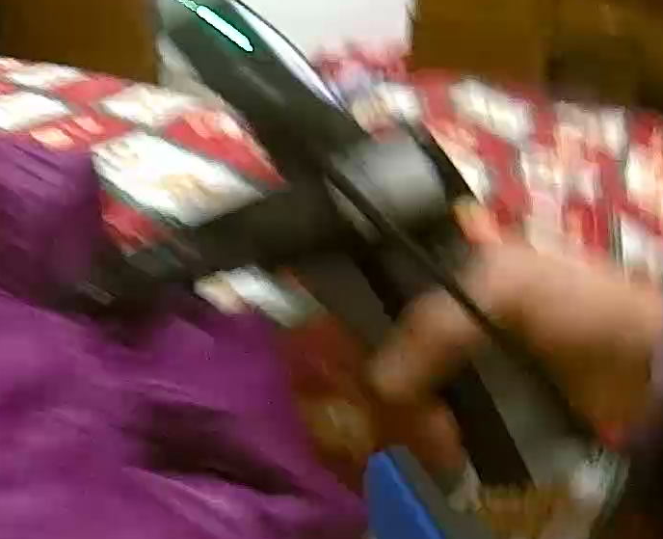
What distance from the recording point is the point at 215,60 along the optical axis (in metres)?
0.208

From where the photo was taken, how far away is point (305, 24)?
6.268 ft

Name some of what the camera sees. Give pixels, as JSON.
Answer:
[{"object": "wooden dresser", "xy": [650, 50]}]

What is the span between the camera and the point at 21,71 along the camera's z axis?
0.645m

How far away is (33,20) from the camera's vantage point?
2.353 m

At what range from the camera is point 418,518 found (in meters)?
0.099

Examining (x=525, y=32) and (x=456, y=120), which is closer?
(x=456, y=120)

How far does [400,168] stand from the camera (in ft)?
0.620

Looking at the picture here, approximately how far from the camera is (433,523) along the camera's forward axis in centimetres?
9.6

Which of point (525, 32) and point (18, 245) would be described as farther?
point (525, 32)

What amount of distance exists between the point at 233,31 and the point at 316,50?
1.850 metres

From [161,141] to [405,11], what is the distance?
1458 millimetres

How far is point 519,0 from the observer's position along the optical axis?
1113 mm

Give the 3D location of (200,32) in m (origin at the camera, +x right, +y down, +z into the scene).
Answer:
(-0.046, -0.091, 0.210)

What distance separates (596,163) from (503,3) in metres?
0.788

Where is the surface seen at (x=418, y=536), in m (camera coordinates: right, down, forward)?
(0.018, 0.046, 0.096)

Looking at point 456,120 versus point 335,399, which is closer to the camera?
point 335,399

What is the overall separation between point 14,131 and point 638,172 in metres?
0.587
